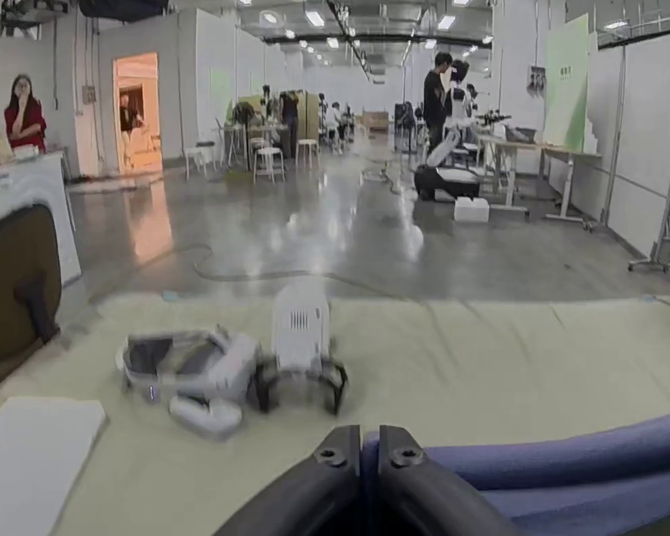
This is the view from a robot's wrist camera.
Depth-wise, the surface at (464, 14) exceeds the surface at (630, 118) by 11.3 feet.
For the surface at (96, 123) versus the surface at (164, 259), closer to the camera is the surface at (164, 259).
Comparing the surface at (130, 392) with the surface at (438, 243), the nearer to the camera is the surface at (130, 392).
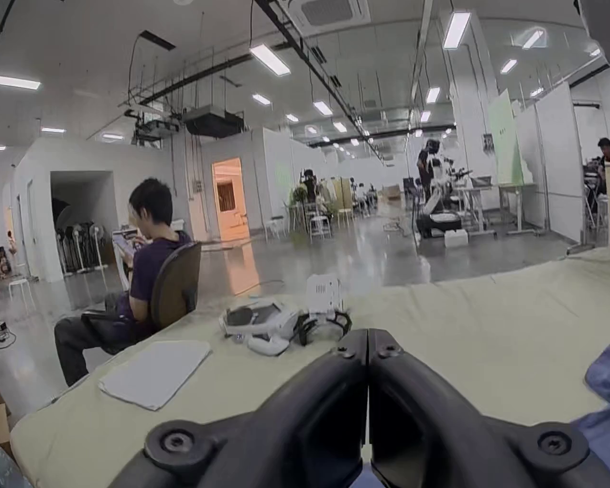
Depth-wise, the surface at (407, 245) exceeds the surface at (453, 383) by 11.0 feet.
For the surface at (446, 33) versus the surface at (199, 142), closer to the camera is the surface at (446, 33).
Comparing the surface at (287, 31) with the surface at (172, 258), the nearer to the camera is the surface at (172, 258).
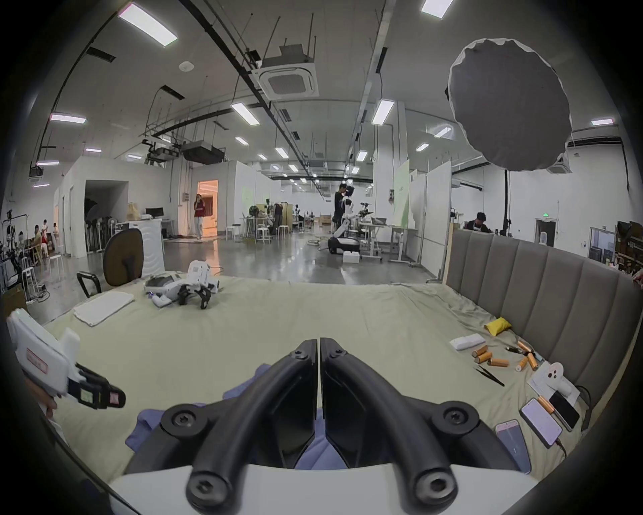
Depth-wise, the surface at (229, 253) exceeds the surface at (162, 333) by 11.6 feet.
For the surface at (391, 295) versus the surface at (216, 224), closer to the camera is the surface at (391, 295).
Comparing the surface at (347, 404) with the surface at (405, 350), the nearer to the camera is the surface at (347, 404).
